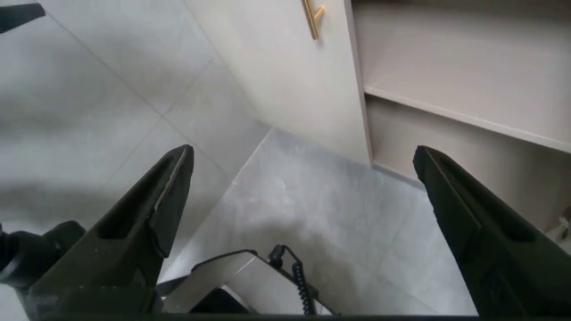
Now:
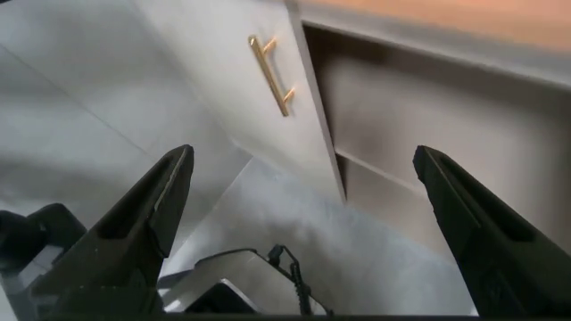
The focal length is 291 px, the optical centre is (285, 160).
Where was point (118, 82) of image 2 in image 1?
[135, 41]
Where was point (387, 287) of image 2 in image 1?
[421, 247]
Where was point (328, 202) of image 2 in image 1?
[352, 167]
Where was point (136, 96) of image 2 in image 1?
[153, 58]
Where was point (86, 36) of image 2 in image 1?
out of view
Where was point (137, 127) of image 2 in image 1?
[156, 91]
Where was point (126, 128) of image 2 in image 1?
[145, 91]
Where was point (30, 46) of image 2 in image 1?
out of view
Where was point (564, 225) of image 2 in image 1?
out of view
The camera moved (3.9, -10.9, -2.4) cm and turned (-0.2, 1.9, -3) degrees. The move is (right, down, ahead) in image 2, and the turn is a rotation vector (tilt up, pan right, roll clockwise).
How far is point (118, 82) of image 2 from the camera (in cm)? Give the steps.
Match in image 1: (135, 41)
Lens distortion: small
Without the rotation = (135, 41) rotated by (0.2, -1.9, 3) degrees = (129, 30)
Disparity in y = 30 - 82 = -52 px
Pixels from centre = 30 - 160 = -130 px
Depth = (focal length · move down - pixels from centre · move ahead) / disparity = (291 · (-10.9) - (-130) · (-2.4)) / (-52) = (-3171.9 - 312) / (-52) = -3483.9 / (-52) = 67.0 cm
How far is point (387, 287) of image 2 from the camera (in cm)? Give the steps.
Match in image 1: (421, 247)
Lens distortion: small
Without the rotation = (421, 247) rotated by (0.2, -1.9, 3) degrees = (405, 251)
Disparity in y = 251 - 287 = -36 px
Pixels from centre = 251 - 160 = 91 px
Depth = (focal length · move down - pixels from centre · move ahead) / disparity = (291 · (-10.9) - 91 · (-2.4)) / (-36) = (-3171.9 - (-218.4)) / (-36) = -2953.5 / (-36) = 82.0 cm
